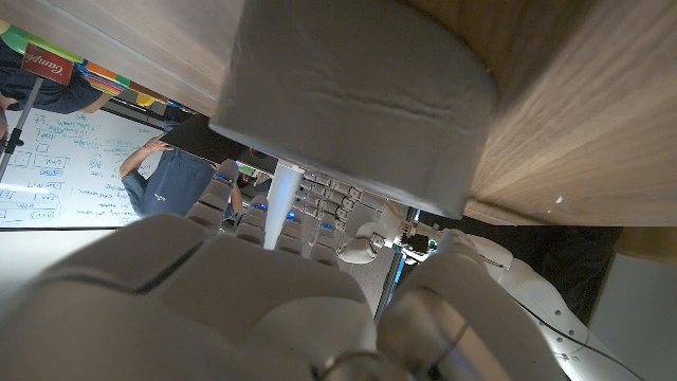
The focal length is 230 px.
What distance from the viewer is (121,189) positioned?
152.3 centimetres

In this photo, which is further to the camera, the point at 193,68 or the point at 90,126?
the point at 90,126

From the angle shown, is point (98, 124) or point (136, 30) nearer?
point (136, 30)

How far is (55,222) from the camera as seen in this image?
53.66 inches

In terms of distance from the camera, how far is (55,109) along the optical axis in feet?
3.442

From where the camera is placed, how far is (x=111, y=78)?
52.1 cm

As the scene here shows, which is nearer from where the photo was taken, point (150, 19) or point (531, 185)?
point (150, 19)

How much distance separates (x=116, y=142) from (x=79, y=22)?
5.523ft

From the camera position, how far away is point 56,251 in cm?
140.6

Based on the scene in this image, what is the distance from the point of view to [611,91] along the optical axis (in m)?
0.074

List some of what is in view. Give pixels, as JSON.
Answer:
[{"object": "tape", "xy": [360, 106]}]

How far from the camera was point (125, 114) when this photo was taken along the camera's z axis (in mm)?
1438

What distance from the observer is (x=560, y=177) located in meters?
0.162

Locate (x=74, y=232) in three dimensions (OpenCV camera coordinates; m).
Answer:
(-1.585, 0.204, 1.434)

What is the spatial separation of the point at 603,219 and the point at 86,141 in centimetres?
204.4

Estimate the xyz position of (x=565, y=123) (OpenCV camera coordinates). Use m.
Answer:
(0.098, -0.028, 0.099)

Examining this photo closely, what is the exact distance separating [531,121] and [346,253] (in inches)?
13.72

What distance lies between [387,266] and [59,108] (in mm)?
1905
